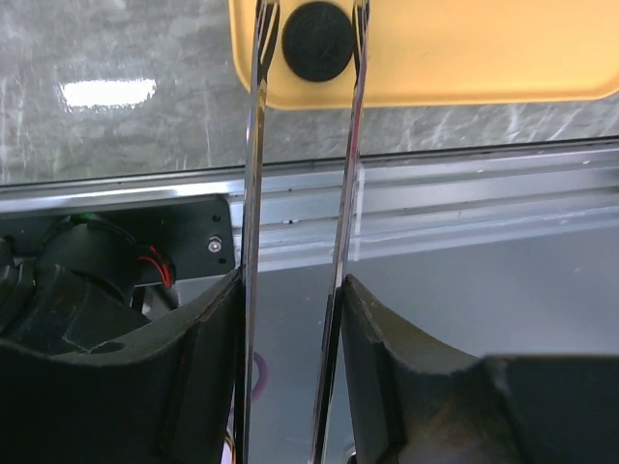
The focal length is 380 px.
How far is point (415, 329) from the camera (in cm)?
9.1
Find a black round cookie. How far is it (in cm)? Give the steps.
Location: (319, 38)
Edge pixels: (282, 41), (353, 41)
Size in the image = 353 - 282 = 71 px
Real size: about 4.4 cm
Depth = focal length * real size / size in the image = 380 * 4.4 / 71 = 23.5 cm
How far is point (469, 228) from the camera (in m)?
0.35
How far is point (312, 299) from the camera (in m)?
0.36
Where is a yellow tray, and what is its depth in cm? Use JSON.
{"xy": [437, 52], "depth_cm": 25.8}
